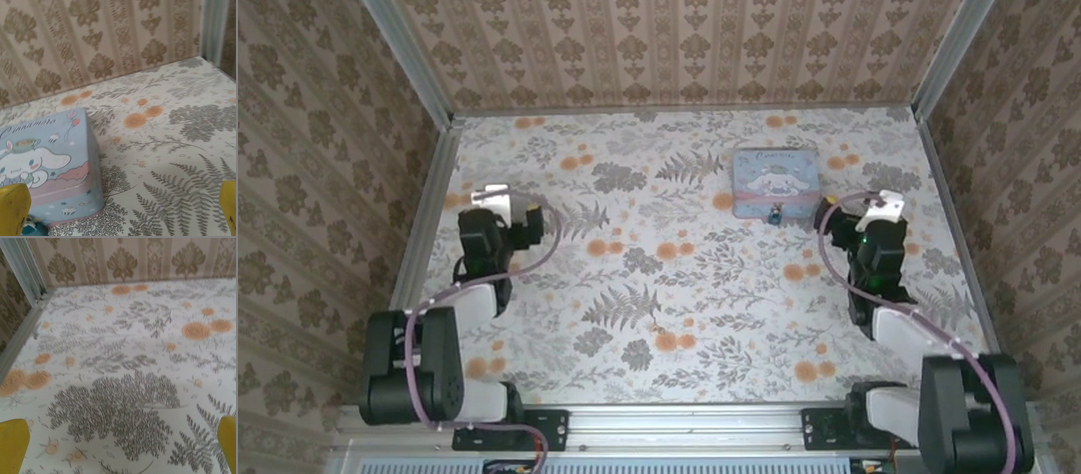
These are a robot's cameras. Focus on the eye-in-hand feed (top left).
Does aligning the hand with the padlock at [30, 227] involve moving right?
nope
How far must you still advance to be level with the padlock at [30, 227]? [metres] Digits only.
0.072
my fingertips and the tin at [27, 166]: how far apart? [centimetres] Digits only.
16.4
